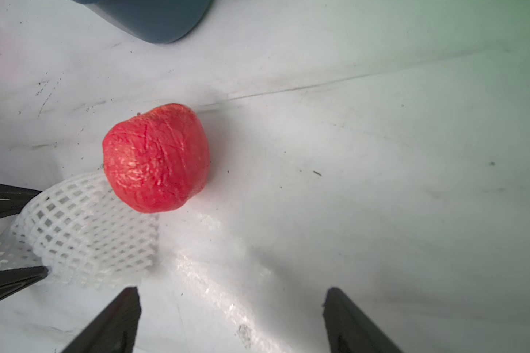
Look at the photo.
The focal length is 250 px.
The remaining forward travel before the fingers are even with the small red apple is 2 in.
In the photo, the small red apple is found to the left of the gripper.
